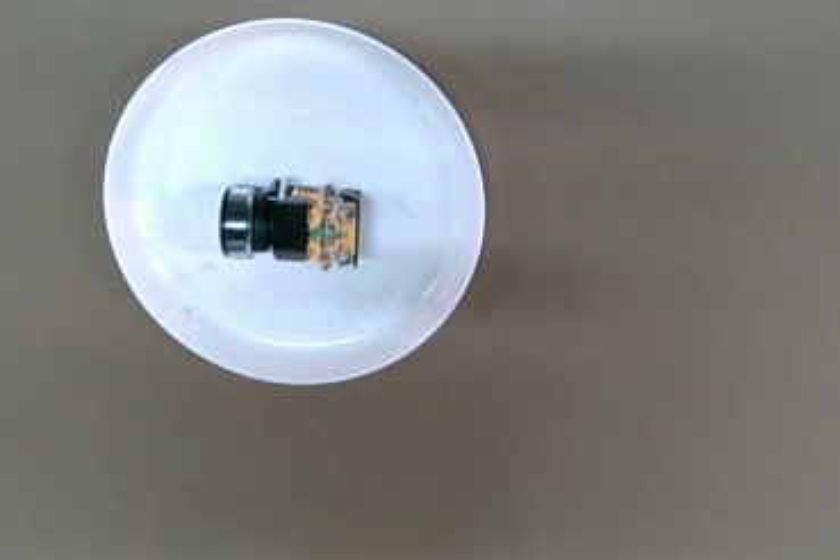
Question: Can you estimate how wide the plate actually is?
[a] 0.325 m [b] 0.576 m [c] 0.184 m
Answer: [c] 0.184 m

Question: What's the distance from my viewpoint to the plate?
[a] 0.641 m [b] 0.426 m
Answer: [b] 0.426 m

